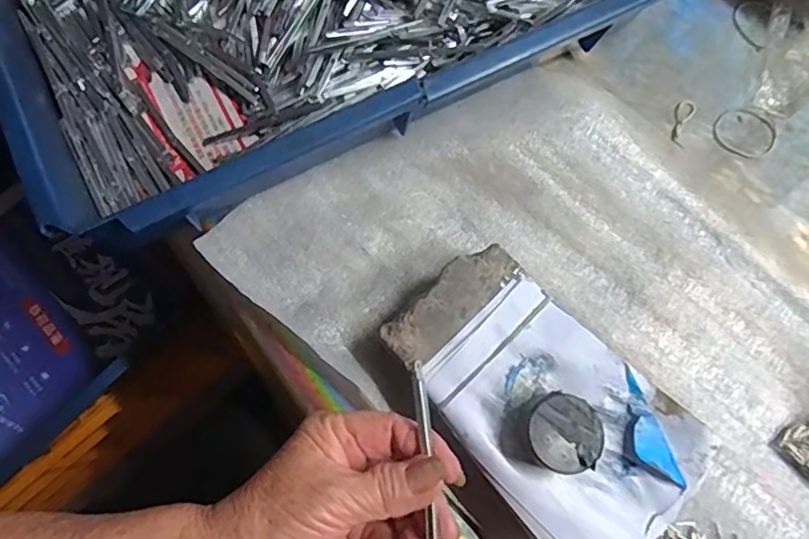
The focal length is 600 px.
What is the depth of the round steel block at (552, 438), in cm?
30.7
